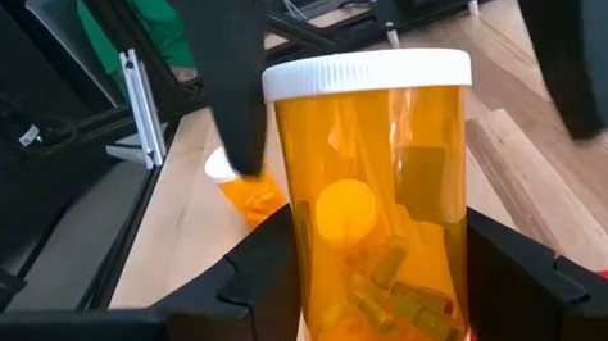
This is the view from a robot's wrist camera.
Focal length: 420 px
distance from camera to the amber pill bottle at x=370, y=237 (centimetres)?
7.9 centimetres.
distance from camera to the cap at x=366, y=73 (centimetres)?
7.3 centimetres.
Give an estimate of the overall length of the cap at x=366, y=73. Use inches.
1.6 inches.
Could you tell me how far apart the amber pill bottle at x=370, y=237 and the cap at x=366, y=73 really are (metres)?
0.031 metres.
